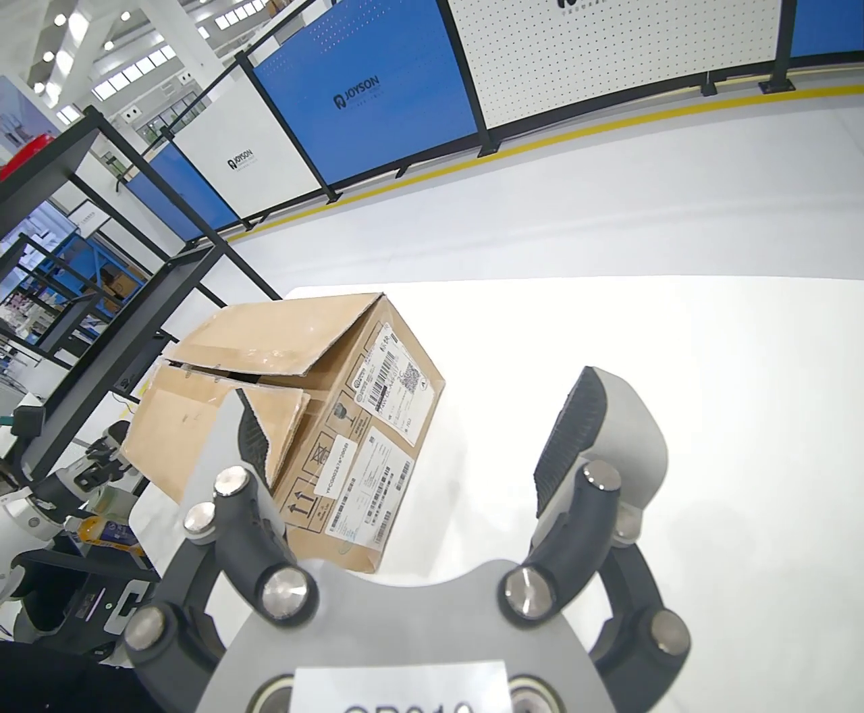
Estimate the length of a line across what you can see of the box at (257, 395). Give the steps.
True size ≈ 32.9 cm
Edge pixels: (168, 362), (418, 455)
Size in pixels = √((418 − 168)² + (455 − 362)²) = 267 px
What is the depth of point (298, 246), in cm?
262.5
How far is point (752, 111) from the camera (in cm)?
127.5
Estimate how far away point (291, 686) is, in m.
0.047
